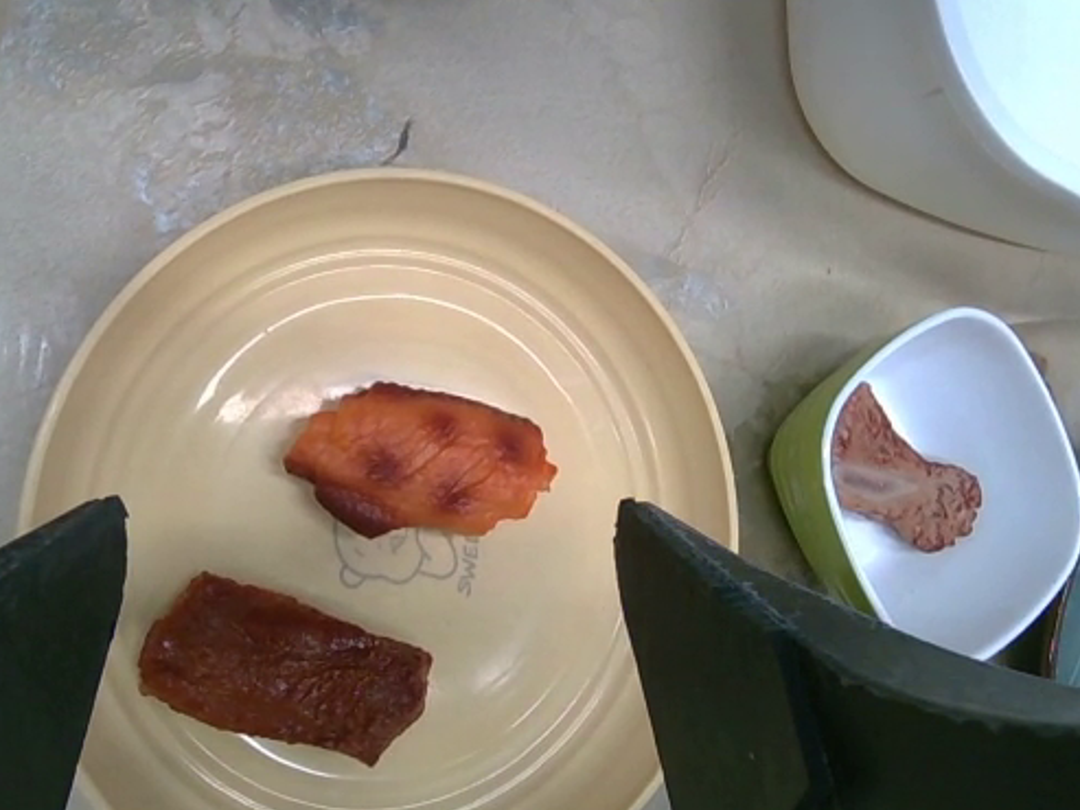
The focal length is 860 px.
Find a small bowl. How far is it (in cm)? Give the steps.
Location: (958, 386)
Edge pixels: (865, 350), (1010, 640)
Size in the image = sqrt((1010 - 865)^2 + (640 - 350)^2) = 324 px
Real size ≈ 10.5 cm
Distance = focal length * real size / size in the image = 860 * 10.5 / 324 = 27.9 cm
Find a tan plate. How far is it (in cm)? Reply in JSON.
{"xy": [336, 283], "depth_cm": 24.0}
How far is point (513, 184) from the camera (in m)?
0.272
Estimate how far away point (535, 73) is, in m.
0.278
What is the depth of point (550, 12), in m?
0.282
